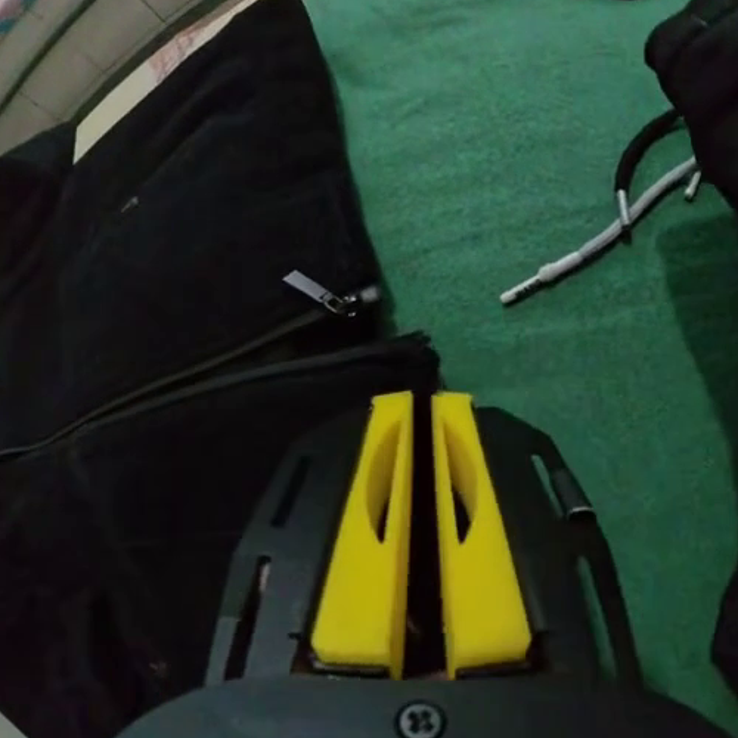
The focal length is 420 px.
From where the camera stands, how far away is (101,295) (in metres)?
0.389

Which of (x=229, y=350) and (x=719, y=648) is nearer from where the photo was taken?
(x=719, y=648)

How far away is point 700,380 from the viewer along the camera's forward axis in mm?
175

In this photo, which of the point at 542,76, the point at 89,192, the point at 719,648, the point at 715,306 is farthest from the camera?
the point at 89,192

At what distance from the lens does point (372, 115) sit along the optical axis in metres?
0.318

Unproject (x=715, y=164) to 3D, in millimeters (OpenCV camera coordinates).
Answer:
(123, -81, 110)

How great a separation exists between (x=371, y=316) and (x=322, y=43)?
1.131ft

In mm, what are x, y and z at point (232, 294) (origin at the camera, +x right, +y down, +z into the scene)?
(-102, -56, 304)

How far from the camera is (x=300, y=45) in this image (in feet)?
1.111

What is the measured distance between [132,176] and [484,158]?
401 mm

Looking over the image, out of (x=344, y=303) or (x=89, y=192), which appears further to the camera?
(x=89, y=192)

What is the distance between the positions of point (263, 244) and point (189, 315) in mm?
81

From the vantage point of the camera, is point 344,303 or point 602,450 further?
point 344,303

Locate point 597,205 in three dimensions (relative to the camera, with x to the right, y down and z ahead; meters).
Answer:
(0.135, -0.103, 0.220)

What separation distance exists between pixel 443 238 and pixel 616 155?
0.420ft

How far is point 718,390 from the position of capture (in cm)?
16.9

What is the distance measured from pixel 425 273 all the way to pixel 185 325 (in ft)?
0.630

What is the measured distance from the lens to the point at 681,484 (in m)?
0.169

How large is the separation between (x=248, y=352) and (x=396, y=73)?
0.271 meters

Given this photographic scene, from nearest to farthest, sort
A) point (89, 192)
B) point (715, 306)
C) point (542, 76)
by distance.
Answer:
point (715, 306), point (542, 76), point (89, 192)

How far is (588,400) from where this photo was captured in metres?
0.201

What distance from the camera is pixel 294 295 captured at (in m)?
0.283

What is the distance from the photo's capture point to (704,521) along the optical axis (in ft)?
0.519
